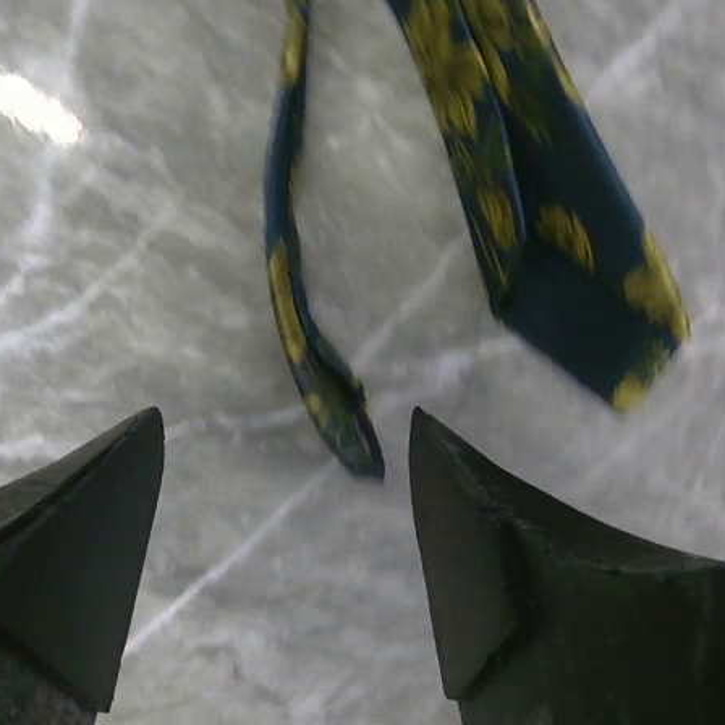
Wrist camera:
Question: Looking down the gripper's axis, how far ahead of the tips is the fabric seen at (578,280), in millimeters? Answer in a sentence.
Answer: Depth-wise, along the approach, the fabric seen at (578,280) lies in front of the fingers by 49 mm.

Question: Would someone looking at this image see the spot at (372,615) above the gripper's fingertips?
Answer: No.

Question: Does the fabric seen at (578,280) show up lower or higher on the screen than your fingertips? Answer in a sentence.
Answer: The fabric seen at (578,280) is higher in the picture.

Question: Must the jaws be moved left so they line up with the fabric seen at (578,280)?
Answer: No

